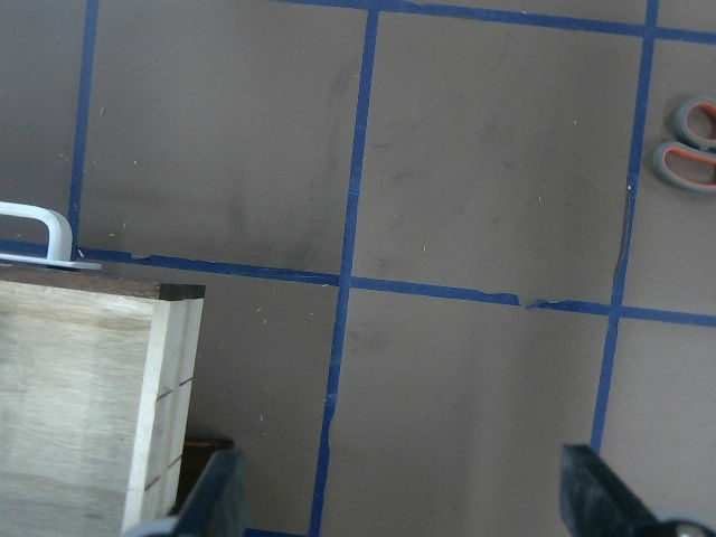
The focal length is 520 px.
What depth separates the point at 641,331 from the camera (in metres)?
0.456

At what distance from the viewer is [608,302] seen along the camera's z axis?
455 millimetres

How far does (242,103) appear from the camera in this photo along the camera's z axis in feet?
1.474

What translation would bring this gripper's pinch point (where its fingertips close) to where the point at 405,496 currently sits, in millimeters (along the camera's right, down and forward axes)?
(29, 146, 307)

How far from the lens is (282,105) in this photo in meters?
0.449

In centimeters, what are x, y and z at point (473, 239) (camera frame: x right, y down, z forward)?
(10.0, -2.7, 45.3)

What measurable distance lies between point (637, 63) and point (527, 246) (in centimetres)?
18.1

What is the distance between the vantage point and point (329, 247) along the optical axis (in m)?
0.456

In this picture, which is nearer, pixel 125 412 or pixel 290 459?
pixel 125 412

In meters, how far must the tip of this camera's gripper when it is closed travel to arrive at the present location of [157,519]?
0.228

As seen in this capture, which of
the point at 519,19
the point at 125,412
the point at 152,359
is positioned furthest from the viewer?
the point at 519,19

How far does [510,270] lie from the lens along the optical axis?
45.4cm

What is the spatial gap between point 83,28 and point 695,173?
0.544 m

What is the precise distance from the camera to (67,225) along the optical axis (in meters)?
0.318

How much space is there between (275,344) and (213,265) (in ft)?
0.291

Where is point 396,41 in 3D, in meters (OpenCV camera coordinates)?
(0.032, -0.196, 0.444)

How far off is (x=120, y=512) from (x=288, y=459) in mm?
158

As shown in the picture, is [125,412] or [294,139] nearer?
[125,412]

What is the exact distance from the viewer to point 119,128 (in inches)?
17.82

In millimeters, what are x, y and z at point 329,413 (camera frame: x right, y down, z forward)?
(-27, 128, 465)

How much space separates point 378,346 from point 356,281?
6.1 centimetres

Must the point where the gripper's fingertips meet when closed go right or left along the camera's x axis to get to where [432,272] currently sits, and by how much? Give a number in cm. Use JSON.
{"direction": "right", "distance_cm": 5.2}

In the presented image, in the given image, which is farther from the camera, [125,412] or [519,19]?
[519,19]

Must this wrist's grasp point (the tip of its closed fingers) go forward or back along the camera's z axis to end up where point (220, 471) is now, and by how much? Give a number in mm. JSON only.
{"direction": "back", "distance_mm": 30}

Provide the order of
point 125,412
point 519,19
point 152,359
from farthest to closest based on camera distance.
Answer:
1. point 519,19
2. point 125,412
3. point 152,359

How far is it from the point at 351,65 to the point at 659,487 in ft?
1.517

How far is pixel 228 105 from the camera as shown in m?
0.450
